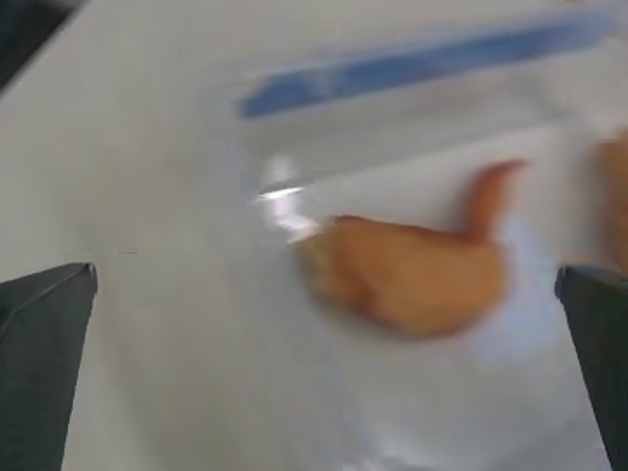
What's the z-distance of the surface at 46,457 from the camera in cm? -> 7.9 cm
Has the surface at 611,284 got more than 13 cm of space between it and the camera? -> No
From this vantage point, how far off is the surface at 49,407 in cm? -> 8.1 cm
